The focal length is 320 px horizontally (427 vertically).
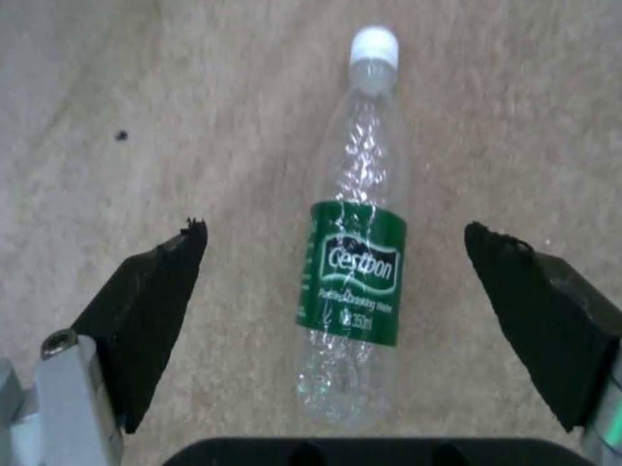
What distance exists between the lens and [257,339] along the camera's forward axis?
0.228m

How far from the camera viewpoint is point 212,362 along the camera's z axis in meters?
0.232

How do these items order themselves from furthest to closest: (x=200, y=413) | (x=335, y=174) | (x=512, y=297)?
1. (x=200, y=413)
2. (x=335, y=174)
3. (x=512, y=297)

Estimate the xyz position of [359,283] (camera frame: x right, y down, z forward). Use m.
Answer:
(0.025, 0.019, 0.163)

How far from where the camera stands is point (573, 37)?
213mm

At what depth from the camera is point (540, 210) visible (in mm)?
205

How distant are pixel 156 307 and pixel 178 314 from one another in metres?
0.013

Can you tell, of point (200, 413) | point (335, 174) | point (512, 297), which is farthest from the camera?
point (200, 413)

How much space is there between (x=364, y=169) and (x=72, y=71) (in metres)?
0.280

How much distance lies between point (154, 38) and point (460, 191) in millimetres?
266

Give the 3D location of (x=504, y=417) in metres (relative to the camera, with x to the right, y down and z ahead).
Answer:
(0.120, 0.085, 0.196)

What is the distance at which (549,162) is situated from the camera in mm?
207

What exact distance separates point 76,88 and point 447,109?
1.029 feet

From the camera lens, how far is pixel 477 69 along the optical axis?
8.70 inches

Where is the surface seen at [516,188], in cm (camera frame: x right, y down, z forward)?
(13.6, -2.3, 20.9)

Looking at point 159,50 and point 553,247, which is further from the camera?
point 159,50

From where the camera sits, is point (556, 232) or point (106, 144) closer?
point (556, 232)

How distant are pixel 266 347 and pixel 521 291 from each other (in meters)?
0.168

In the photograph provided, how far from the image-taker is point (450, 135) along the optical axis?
0.720 ft

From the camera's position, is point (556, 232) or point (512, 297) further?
point (556, 232)

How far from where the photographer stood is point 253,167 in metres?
0.242

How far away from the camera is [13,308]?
266 millimetres

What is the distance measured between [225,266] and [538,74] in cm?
24.2
